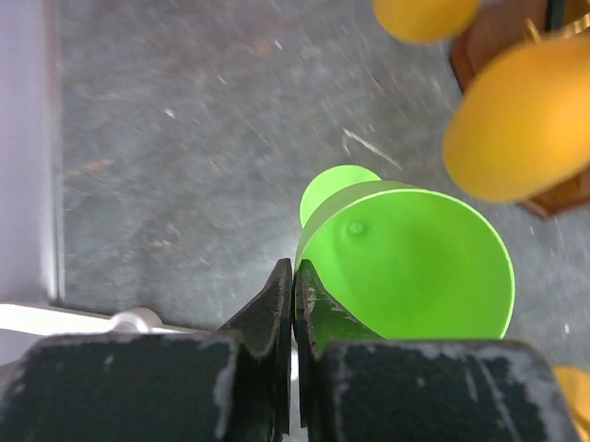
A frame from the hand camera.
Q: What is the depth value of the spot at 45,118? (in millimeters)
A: 442 millimeters
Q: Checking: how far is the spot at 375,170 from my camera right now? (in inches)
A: 14.6 inches
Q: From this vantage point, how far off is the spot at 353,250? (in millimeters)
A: 205 millimeters
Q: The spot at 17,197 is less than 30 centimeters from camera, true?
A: no
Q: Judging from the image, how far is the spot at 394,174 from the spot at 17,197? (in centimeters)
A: 45.4 centimeters
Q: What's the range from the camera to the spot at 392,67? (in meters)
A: 0.373 meters
